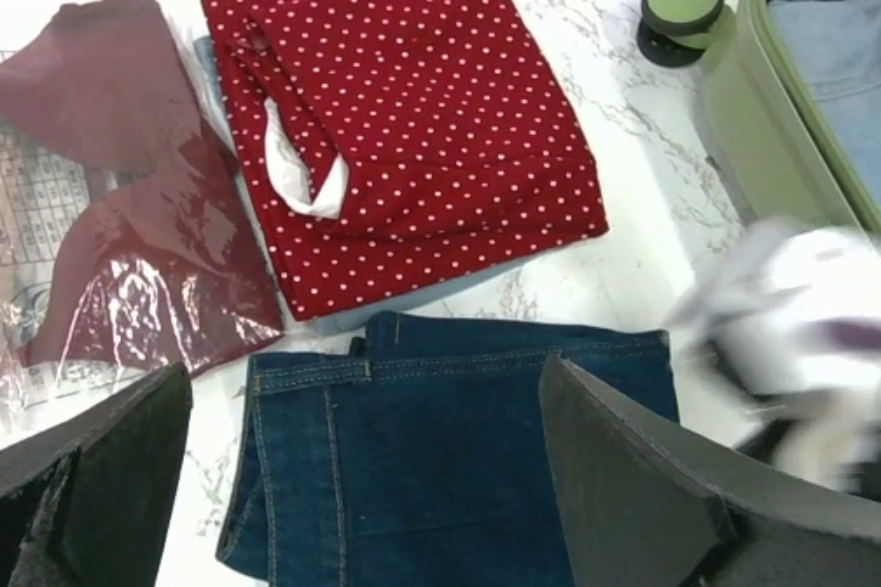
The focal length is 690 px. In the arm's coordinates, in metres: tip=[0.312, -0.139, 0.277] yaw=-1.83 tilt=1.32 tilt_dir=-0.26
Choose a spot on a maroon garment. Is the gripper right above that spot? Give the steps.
Maroon garment: pixel (161, 280)
Where the gripper would land: (366, 514)
Offset right in the picture: about -0.124 m
Offset up in the picture: about 0.136 m
Picture right, in the arm's axes = (cos(yaw), sin(yaw)) = (cos(-1.83), sin(-1.83)) = (-0.256, -0.967)
Picture up, in the arm's axes = (-sin(yaw), cos(yaw)) = (0.967, -0.256)
Move = offset right * picture right + offset up * picture up = -0.124 * (-0.256, -0.967) + 0.136 * (0.967, -0.256) = (0.163, 0.085) m
New position = tip + move = (0.312, -0.139) + (0.163, 0.085) = (0.475, -0.054) m
Distance to move = sqrt(0.163^2 + 0.085^2) = 0.184 m
Lined up (within 0.02 m)? 0.184 >= 0.02, so no
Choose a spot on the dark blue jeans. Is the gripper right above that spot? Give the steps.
Dark blue jeans: pixel (394, 517)
Where the gripper would land: (366, 514)
Offset right in the picture: about 0.015 m
Offset up in the picture: about -0.001 m
Picture right, in the arm's axes = (cos(yaw), sin(yaw)) = (cos(-1.83), sin(-1.83)) = (-0.256, -0.967)
Picture up, in the arm's axes = (-sin(yaw), cos(yaw)) = (0.967, -0.256)
Move = offset right * picture right + offset up * picture up = 0.015 * (-0.256, -0.967) + (-0.001) * (0.967, -0.256) = (-0.005, -0.014) m
New position = tip + move = (0.312, -0.139) + (-0.005, -0.014) = (0.307, -0.153) m
Distance to move = sqrt((-0.005)^2 + (-0.014)^2) = 0.015 m
Lined up (within 0.02 m)? 0.015 < 0.02, so yes
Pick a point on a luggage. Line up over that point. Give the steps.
Luggage: pixel (768, 119)
Where the gripper would land: (366, 514)
Offset right in the picture: about 0.232 m
Offset up in the picture: about 0.210 m
Picture right, in the arm's axes = (cos(yaw), sin(yaw)) = (cos(-1.83), sin(-1.83)) = (-0.256, -0.967)
Picture up, in the arm's axes = (-sin(yaw), cos(yaw)) = (0.967, -0.256)
Move = offset right * picture right + offset up * picture up = 0.232 * (-0.256, -0.967) + 0.210 * (0.967, -0.256) = (0.144, -0.278) m
New position = tip + move = (0.312, -0.139) + (0.144, -0.278) = (0.456, -0.417) m
Distance to move = sqrt(0.144^2 + (-0.278)^2) = 0.313 m
Already lined up (within 0.02 m)? 0.313 >= 0.02, so no
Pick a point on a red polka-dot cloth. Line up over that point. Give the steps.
Red polka-dot cloth: pixel (406, 67)
Where the gripper would land: (366, 514)
Offset right in the picture: about 0.025 m
Offset up in the picture: about 0.277 m
Picture right, in the arm's axes = (cos(yaw), sin(yaw)) = (cos(-1.83), sin(-1.83)) = (-0.256, -0.967)
Picture up, in the arm's axes = (-sin(yaw), cos(yaw)) = (0.967, -0.256)
Move = offset right * picture right + offset up * picture up = 0.025 * (-0.256, -0.967) + 0.277 * (0.967, -0.256) = (0.261, -0.095) m
New position = tip + move = (0.312, -0.139) + (0.261, -0.095) = (0.573, -0.234) m
Distance to move = sqrt(0.261^2 + (-0.095)^2) = 0.278 m
Already lined up (within 0.02 m)? 0.278 >= 0.02, so no
